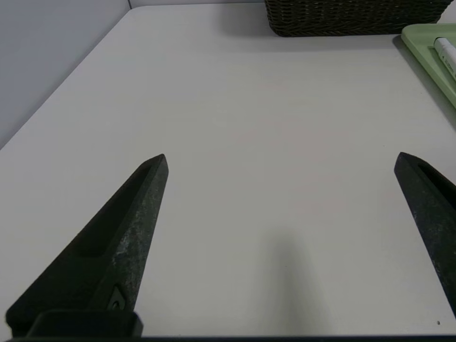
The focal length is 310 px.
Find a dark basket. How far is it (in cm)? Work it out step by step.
Pixel: (300, 18)
Edges: (268, 18), (439, 18)
Apparent size = 439 − 268 = 171 px
True size ≈ 23.2 cm
Distance = focal length × true size ÷ apparent size = 310 × 23.2 ÷ 171 = 42.1 cm
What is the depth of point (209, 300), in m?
0.183
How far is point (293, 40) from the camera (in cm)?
42.6
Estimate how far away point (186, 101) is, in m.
0.328
